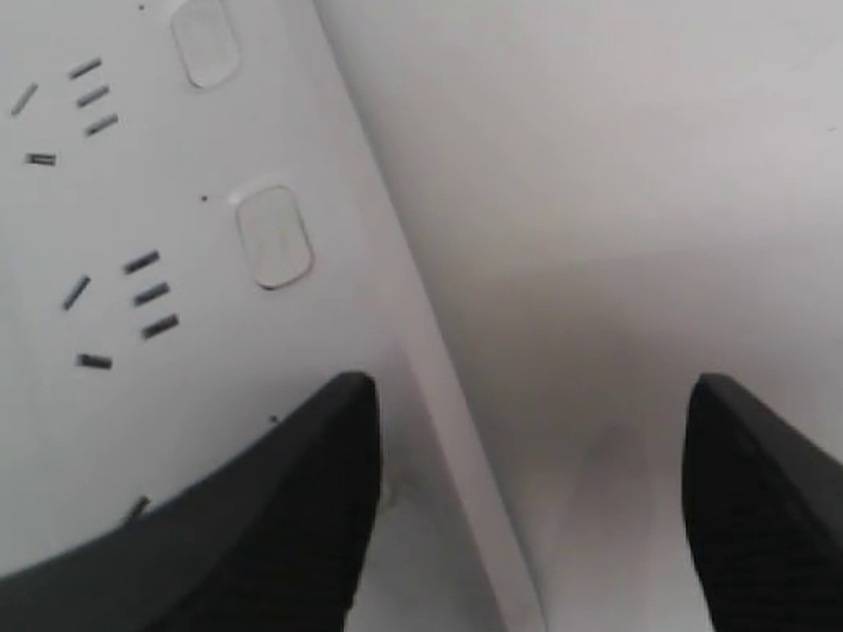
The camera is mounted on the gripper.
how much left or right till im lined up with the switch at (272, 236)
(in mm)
45 mm to the left, more or less.
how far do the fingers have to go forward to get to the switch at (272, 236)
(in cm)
3.3 cm.
